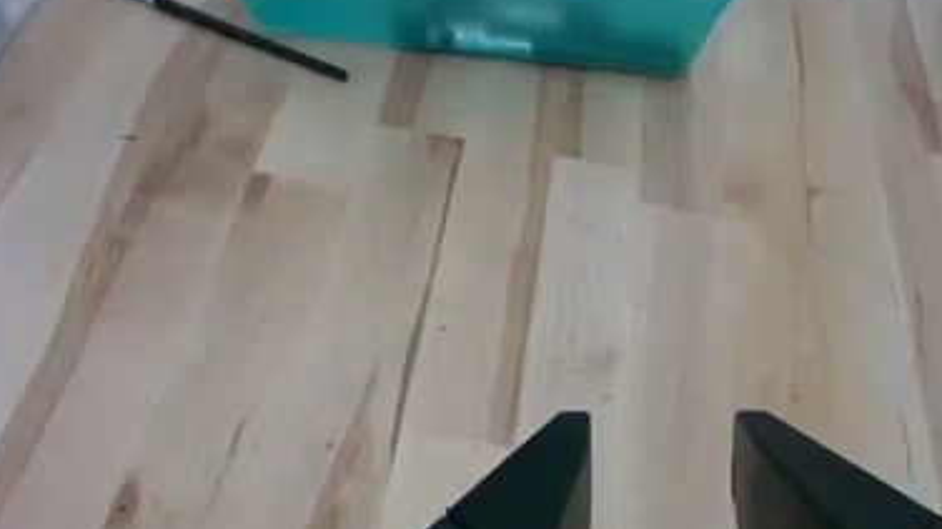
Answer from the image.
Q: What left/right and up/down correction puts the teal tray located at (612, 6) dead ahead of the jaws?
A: 0.1 cm to the left, 5.6 cm up
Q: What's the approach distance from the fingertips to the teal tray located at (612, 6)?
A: 34.7 cm
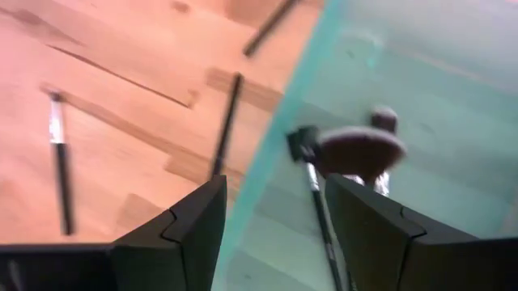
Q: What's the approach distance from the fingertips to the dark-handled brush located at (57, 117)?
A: 14.6 cm
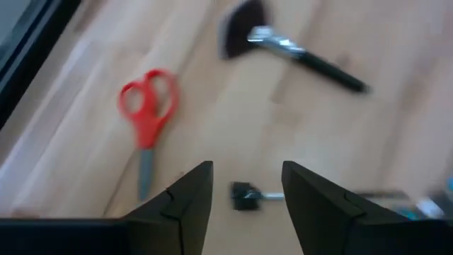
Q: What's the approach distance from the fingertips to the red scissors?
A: 11.0 cm
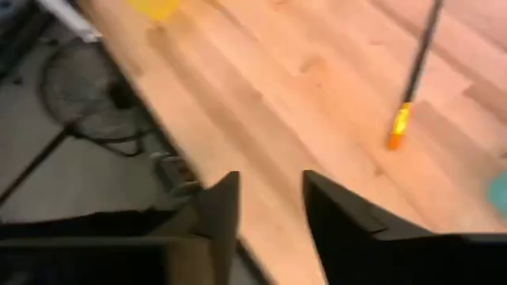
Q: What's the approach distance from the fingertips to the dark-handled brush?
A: 17.8 cm
